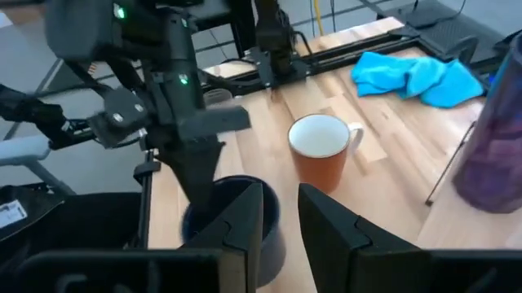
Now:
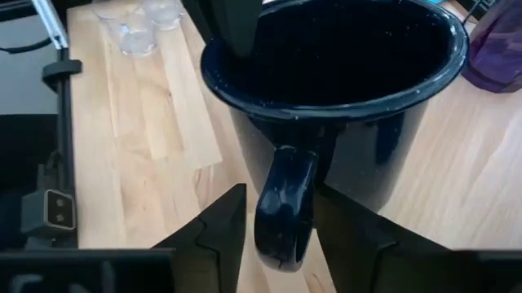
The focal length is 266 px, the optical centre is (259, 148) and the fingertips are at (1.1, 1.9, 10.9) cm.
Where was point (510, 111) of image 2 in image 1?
[508, 229]
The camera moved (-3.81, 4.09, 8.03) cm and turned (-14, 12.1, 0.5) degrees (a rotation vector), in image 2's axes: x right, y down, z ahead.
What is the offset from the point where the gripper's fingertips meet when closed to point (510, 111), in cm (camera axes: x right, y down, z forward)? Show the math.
In image 1: (508, 229)
Lens distortion: small
Without the rotation = (508, 229) rotated by (14, -12.1, -0.5) degrees = (413, 153)
Shift in x = 413 - 510 = -97 px
Pixels from centre = 413 - 259 = 154 px
Depth = (focal length * move right - pixels from centre * move ahead) / shift = (266 * (-3.81) - 154 * 8.03) / (-97) = (-1013.46 - 1236.62) / (-97) = -2250.08 / (-97) = 23.2 cm
Right of the camera ≈ 22.2 cm
Down from the camera ≈ -3.2 cm
Offset = (right, down, depth) - fingertips = (22.2, -3.2, 23.2) - (1.1, 1.9, 10.9) = (21.1, -5.1, 12.3) cm
Would the fingertips close on that exact spot? no
